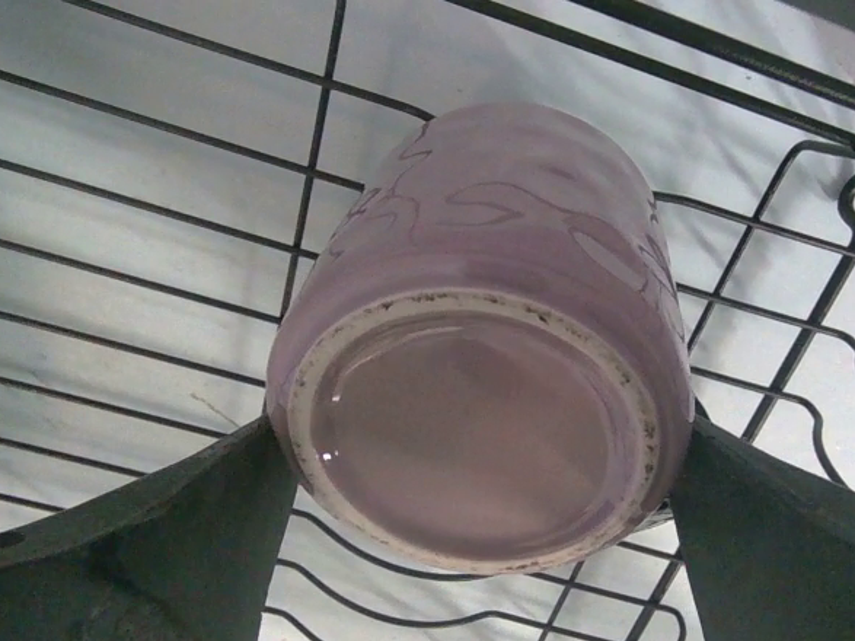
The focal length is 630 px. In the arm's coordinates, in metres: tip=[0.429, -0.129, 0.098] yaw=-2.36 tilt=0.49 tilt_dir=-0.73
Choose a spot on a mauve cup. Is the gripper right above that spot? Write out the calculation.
Mauve cup: at (479, 399)
Spot straight below the gripper: (480, 421)
Error right in the image ≈ 0.001 m
Error up in the image ≈ 0.022 m
Image right, in the arm's axes = (cos(yaw), sin(yaw)) = (cos(-2.36), sin(-2.36)) = (-0.710, -0.704)
Image up, in the arm's axes = (-sin(yaw), cos(yaw)) = (0.704, -0.710)
Move = error right · image right + error up · image up = 0.001 · (-0.710, -0.704) + 0.022 · (0.704, -0.710) = (0.015, -0.016) m
Goal = tip + move = (0.429, -0.129) + (0.015, -0.016) = (0.444, -0.145) m
Length of the move = √(0.015² + (-0.016)²) = 0.022 m
Lined up (within 0.02 m)? 0.022 ≥ 0.02, so no
